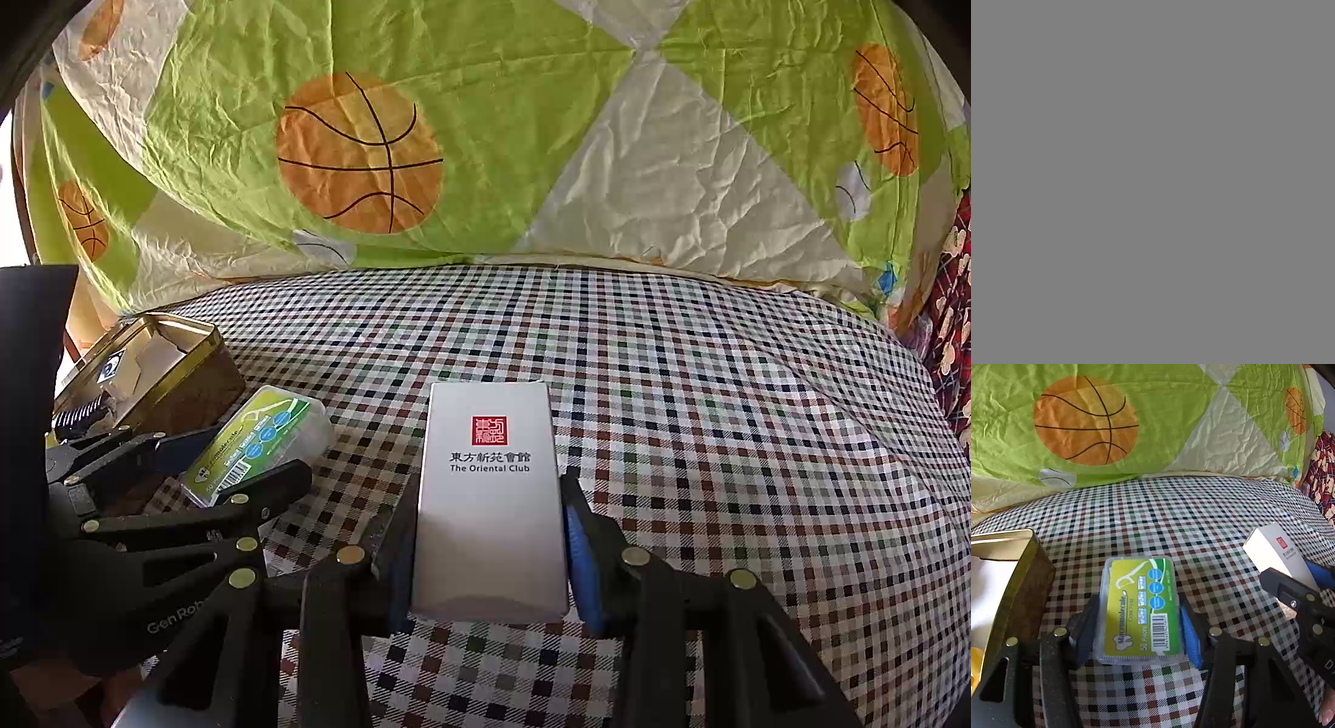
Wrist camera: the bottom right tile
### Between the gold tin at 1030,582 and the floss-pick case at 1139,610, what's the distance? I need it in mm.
About 87 mm apart.

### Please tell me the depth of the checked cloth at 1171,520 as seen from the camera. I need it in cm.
Roughly 22.4 cm.

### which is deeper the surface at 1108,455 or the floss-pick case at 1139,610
I'd go with the surface at 1108,455.

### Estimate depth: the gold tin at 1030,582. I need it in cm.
10.5 cm or so.

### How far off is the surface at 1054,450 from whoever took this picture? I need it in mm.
It's about 198 mm away.

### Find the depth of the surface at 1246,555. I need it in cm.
18.4 cm, roughly.

